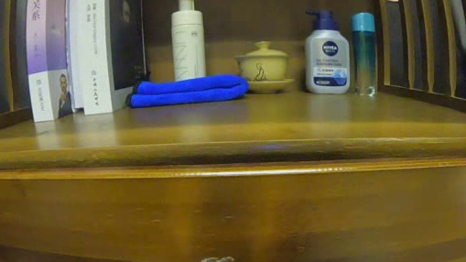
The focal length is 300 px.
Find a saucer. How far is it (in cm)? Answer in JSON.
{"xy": [259, 85], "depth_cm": 37.6}
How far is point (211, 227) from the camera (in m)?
0.15
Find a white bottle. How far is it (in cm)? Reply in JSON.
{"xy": [186, 16], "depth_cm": 33.6}
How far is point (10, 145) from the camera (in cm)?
18.6
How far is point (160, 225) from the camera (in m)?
0.15
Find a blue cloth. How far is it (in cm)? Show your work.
Location: (214, 81)
Endpoints: (136, 88), (246, 80)
Size in the image = √((246 − 136)² + (88 − 80)²) = 110 px
Physical size ≈ 12.6 cm
Distance = focal length × physical size / size in the image = 300 × 12.6 / 110 = 34.4 cm
